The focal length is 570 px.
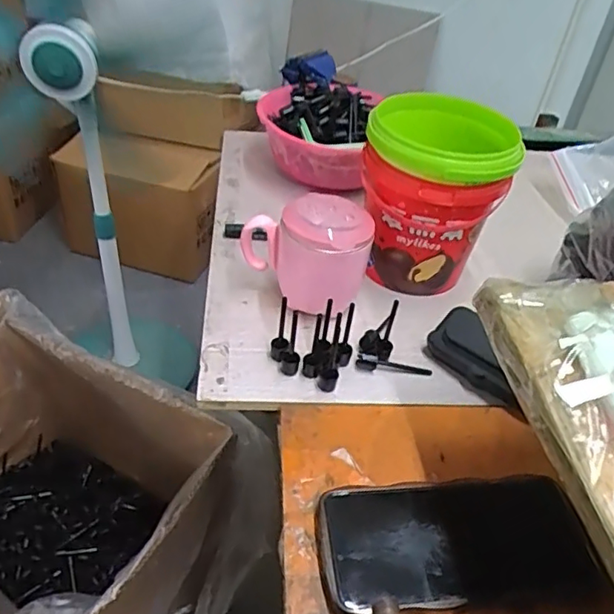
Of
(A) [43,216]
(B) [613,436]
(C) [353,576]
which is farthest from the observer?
(A) [43,216]

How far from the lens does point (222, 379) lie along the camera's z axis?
0.451 m

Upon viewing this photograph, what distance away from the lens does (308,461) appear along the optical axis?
402mm

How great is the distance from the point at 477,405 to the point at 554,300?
0.513 ft

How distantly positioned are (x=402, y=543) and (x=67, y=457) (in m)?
0.899

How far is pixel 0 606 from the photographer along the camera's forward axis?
2.318 ft

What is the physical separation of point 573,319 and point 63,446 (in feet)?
3.405

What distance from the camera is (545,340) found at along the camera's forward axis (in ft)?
0.998

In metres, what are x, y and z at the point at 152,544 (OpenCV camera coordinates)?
(-0.167, 0.257, 0.617)

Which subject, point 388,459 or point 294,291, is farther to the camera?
point 294,291

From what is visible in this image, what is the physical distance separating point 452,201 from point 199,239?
3.888ft

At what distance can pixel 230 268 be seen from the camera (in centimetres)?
56.8

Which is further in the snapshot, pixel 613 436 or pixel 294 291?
pixel 294 291

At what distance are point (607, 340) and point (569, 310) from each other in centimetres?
3.6

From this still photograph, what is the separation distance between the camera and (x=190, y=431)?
2.587ft

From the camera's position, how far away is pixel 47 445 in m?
1.107

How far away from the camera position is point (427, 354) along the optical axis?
1.633ft

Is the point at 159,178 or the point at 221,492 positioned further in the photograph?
the point at 159,178

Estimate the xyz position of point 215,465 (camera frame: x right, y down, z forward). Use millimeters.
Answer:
(-112, 193, 698)

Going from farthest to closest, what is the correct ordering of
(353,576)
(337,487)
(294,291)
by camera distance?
(294,291) → (337,487) → (353,576)

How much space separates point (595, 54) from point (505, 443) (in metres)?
1.509

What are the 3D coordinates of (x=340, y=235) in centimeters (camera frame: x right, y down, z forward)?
(2.7, -5.8, 46.2)

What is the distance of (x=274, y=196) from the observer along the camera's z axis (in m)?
0.689
